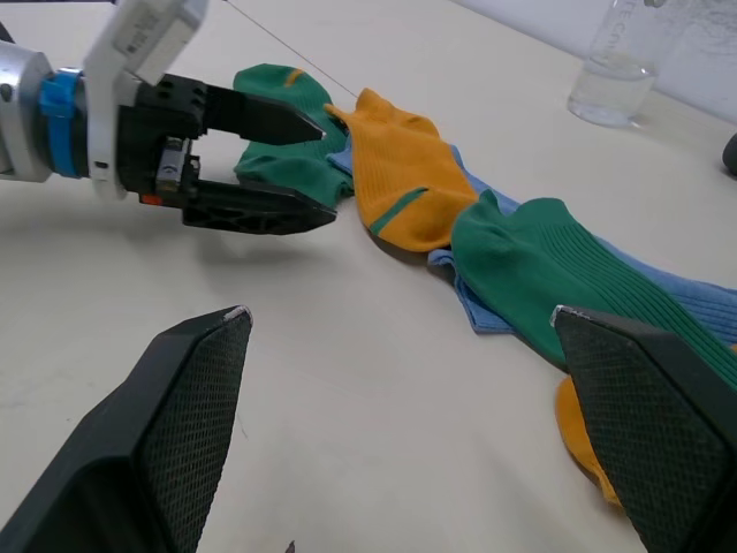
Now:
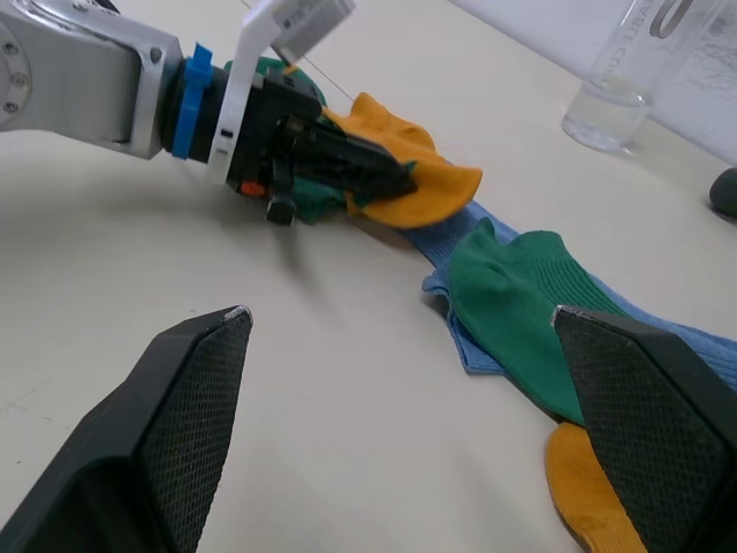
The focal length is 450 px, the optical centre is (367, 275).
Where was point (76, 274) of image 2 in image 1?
[109, 263]
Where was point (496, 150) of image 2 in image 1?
[500, 132]
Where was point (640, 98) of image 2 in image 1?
[644, 71]
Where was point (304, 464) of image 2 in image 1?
[323, 416]
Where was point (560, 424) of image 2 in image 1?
[569, 374]
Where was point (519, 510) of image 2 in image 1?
[531, 452]
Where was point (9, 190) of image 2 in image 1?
[47, 195]
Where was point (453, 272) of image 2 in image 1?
[456, 239]
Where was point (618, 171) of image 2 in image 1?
[626, 143]
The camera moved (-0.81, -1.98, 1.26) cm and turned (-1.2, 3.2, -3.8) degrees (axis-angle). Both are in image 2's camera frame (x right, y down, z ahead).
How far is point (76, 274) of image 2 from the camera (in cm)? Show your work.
In image 1: (109, 263)
Lens distortion: small
Corrected for the turn = (109, 263) rotated by (1.2, -3.2, 3.8) degrees = (76, 234)
Shift in y = 234 - 274 = -40 px
Pixels from centre = 234 - 275 = -41 px
Depth = (focal length * move down - pixels from centre * move ahead) / shift = (450 * (-1.98) - (-41) * 1.26) / (-40) = (-891 - (-51.66)) / (-40) = -839.34 / (-40) = 21.0 cm
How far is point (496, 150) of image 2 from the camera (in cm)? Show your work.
In image 1: (500, 132)
Lens distortion: small
Corrected for the turn = (500, 132) rotated by (1.2, -3.2, 3.8) degrees = (483, 132)
Shift in y = 132 - 150 = -18 px
Pixels from centre = 132 - 275 = -143 px
Depth = (focal length * move down - pixels from centre * move ahead) / shift = (450 * (-1.98) - (-143) * 1.26) / (-18) = (-891 - (-180.18)) / (-18) = -710.82 / (-18) = 39.5 cm
